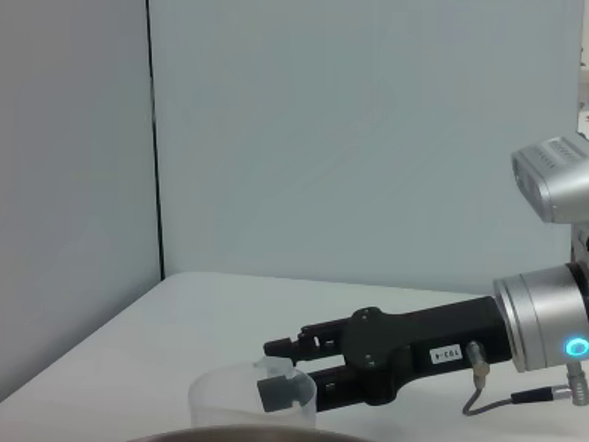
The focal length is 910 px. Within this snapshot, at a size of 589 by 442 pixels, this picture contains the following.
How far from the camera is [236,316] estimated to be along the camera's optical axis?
0.828 meters

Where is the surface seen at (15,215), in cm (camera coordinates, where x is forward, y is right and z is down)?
(68.4, -21.0, -0.4)

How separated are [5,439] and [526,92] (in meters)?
0.512

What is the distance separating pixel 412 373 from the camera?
0.547 m

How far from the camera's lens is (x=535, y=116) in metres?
0.815

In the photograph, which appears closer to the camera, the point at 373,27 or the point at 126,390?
the point at 126,390

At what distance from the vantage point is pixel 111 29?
80.3 centimetres

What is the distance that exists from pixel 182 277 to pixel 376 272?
0.197 meters

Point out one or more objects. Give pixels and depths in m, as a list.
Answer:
- grain cup [241,399]: 0.526 m

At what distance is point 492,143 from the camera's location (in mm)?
831

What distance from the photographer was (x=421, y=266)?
88.2 cm

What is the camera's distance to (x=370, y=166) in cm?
86.5

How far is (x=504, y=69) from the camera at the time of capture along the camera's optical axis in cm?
80.9

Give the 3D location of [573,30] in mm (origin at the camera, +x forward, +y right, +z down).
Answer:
(787, 236, -162)

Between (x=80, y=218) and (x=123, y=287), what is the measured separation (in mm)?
112

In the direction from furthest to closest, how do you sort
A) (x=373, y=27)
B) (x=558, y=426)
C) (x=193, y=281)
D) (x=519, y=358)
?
(x=193, y=281), (x=373, y=27), (x=558, y=426), (x=519, y=358)

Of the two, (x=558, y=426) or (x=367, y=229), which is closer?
(x=558, y=426)

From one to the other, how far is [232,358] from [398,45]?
1.038 ft
